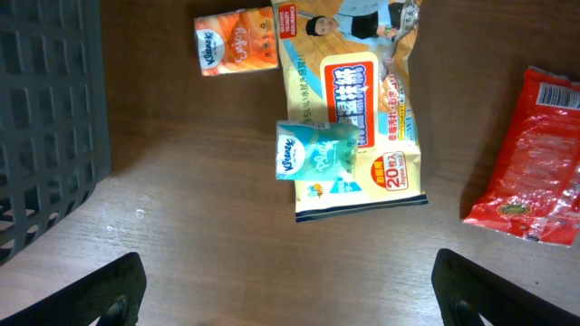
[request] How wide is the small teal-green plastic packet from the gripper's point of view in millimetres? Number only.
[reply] 51
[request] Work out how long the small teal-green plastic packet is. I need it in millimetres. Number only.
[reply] 73
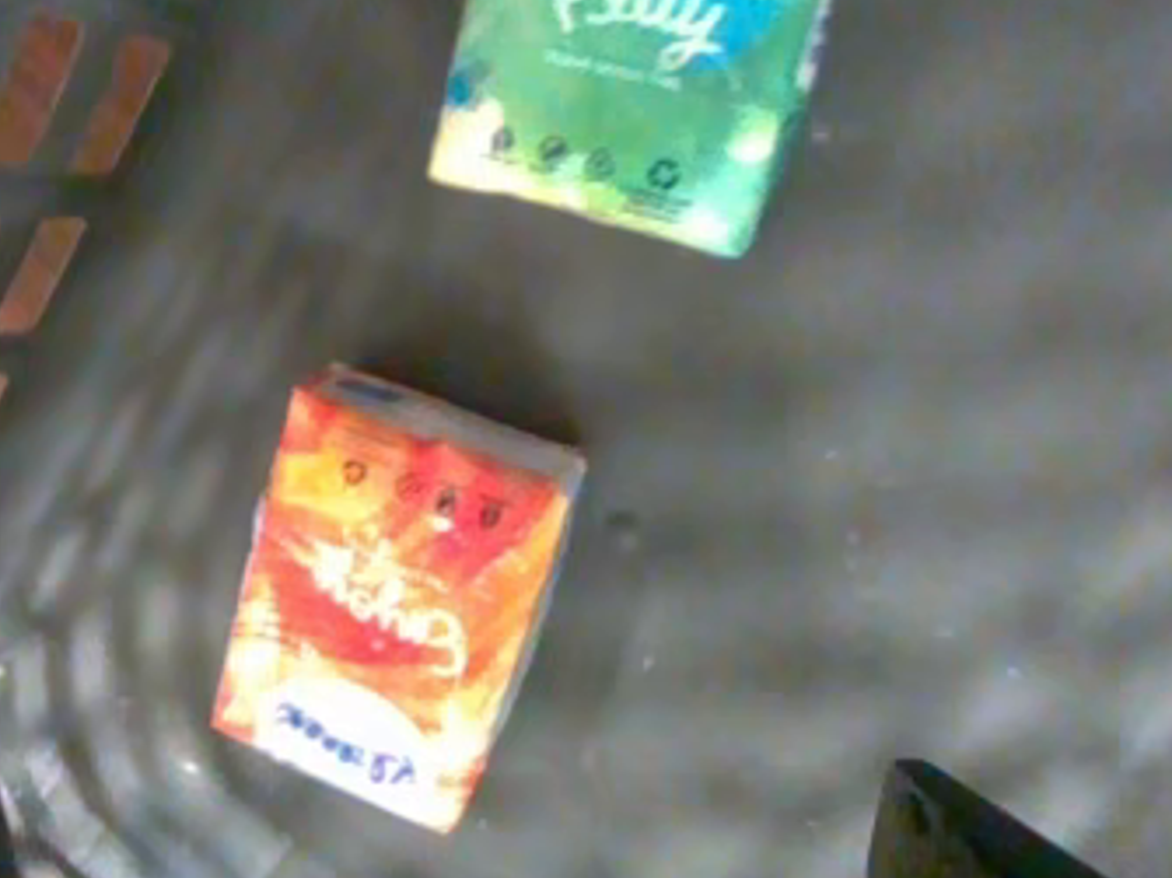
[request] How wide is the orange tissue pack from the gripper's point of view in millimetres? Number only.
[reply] 53
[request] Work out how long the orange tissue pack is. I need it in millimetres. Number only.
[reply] 75
